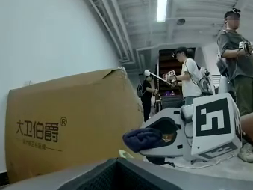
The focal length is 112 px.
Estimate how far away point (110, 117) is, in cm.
35.0
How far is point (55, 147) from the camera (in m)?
0.384
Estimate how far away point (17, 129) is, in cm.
47.6
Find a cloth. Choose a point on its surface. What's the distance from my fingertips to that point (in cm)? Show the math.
Where the fingertips would meet: pixel (125, 155), depth ~ 11.0 cm
Cloth: pixel (148, 135), depth ~ 22.4 cm
Forward = object depth - fingertip depth = 22.4 - 11.0 = 11.4 cm
Right of the fingertips ~ 5.5 cm
Down from the fingertips ~ 1.4 cm
Straight-line distance = sqrt(forward**2 + right**2 + down**2) = sqrt(11.4**2 + 5.5**2 + 1.4**2) = 12.7 cm
